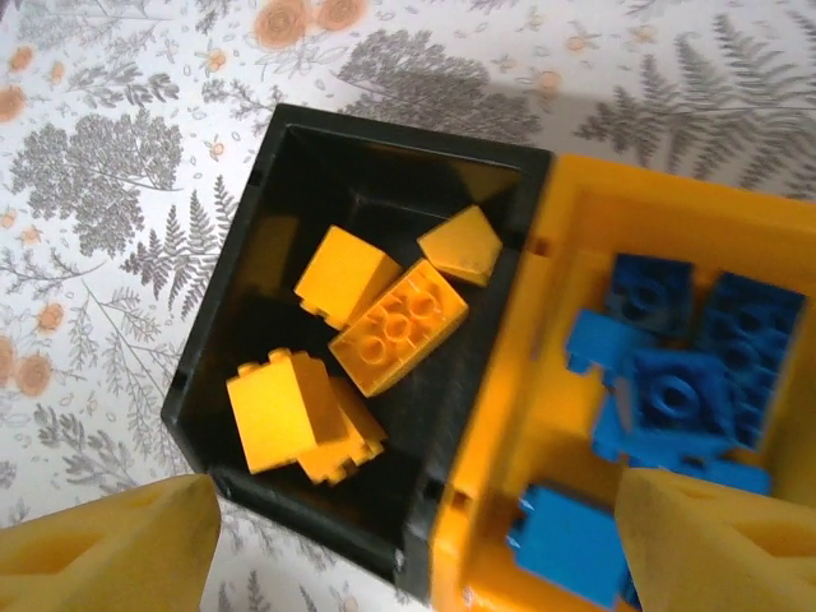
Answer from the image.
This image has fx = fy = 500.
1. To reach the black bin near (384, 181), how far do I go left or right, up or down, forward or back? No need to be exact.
Left by 1 inch, up by 1 inch and forward by 7 inches.
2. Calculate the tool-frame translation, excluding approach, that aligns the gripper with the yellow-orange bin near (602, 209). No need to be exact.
Right by 3 inches and up by 1 inch.
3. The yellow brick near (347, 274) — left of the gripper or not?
Yes.
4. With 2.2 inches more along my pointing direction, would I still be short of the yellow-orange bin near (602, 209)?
Yes.
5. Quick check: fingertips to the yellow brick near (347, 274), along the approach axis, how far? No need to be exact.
6 inches.
